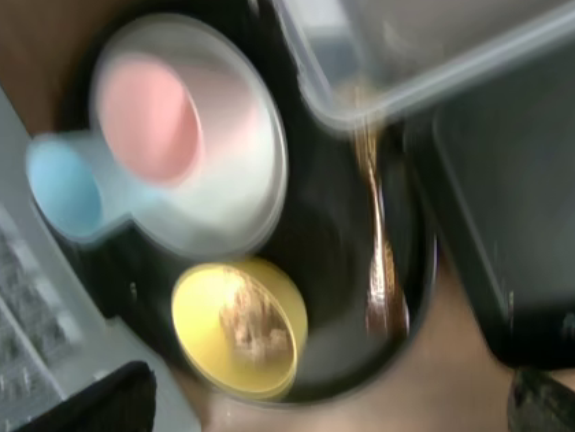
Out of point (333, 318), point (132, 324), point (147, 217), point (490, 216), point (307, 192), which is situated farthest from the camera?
point (132, 324)

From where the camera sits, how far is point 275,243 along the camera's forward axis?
14.73 inches

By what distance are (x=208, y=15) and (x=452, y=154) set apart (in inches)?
7.87

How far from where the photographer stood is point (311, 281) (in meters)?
0.37

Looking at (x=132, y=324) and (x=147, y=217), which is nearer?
(x=147, y=217)

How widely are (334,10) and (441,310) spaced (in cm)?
22.0

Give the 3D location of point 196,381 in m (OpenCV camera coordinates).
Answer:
(-0.098, 0.181, 0.493)

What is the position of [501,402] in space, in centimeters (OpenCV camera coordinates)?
(16.6, 14.4, 32.7)

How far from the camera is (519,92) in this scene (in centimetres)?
25.3

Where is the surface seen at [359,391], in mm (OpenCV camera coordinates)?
(61, 148, 368)

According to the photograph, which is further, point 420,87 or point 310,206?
point 310,206

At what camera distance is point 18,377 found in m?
0.54

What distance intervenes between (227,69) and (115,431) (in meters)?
0.27

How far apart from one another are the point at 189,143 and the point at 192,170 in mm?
17

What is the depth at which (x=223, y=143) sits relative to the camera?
0.954ft

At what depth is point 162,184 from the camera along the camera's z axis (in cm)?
29.0

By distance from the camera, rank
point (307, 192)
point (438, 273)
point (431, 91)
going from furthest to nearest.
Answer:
point (307, 192)
point (438, 273)
point (431, 91)

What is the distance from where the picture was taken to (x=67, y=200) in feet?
1.14

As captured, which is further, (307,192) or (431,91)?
(307,192)

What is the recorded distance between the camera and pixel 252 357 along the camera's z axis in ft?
1.32

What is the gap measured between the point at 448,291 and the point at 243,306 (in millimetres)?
175

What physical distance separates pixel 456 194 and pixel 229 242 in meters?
0.19

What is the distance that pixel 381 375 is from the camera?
349mm
